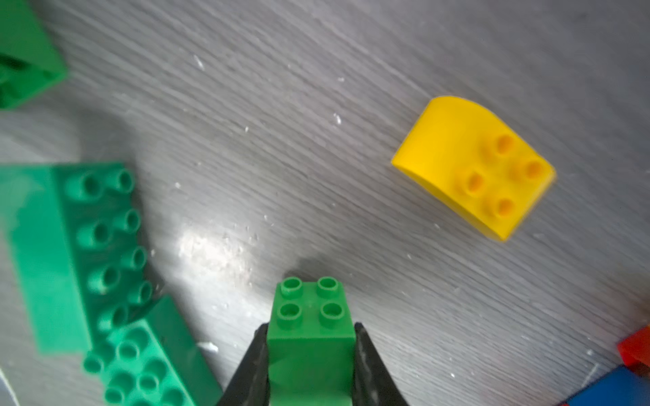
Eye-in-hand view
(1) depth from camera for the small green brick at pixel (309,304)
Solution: 4 inches.
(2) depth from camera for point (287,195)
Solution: 4 inches.
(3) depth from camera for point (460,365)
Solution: 5 inches.
